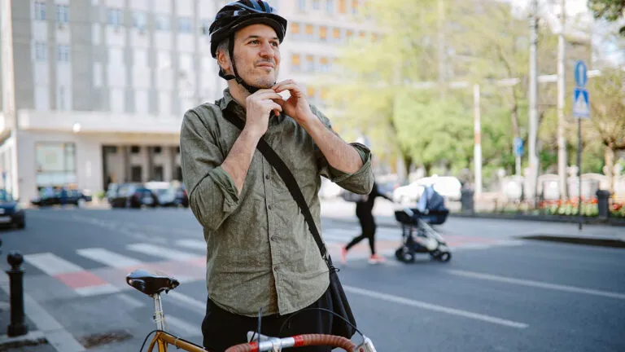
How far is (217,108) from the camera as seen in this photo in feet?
6.79

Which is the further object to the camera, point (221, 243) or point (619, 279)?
point (619, 279)

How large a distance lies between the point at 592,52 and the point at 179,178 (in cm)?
4728

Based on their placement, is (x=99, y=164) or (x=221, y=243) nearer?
(x=221, y=243)

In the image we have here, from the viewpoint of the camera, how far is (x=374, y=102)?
32.1 metres

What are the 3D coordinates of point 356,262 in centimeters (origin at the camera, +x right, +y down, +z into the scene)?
(79, 158, 1058)

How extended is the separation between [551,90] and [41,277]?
2692cm

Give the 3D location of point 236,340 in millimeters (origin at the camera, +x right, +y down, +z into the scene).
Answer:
(-268, 577, 2047)

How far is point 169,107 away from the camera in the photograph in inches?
2167

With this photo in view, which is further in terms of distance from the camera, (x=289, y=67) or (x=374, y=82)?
(x=289, y=67)

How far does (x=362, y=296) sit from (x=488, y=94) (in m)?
24.9

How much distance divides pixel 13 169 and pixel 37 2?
50.2 ft

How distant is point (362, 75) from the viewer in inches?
1310

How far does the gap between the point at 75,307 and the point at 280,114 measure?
6340 millimetres

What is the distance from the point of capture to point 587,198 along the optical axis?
70.9ft

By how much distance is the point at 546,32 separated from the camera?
26.0 m

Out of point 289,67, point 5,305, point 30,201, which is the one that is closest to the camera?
point 5,305

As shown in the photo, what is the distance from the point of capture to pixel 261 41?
2.01 metres

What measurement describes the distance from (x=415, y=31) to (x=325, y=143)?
102 ft

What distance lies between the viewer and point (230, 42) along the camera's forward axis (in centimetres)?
203

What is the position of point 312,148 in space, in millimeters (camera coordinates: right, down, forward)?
(-1, -98, 2086)

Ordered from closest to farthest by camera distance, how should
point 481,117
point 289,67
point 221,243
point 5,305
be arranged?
point 221,243, point 5,305, point 481,117, point 289,67

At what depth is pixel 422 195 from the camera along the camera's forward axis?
414 inches
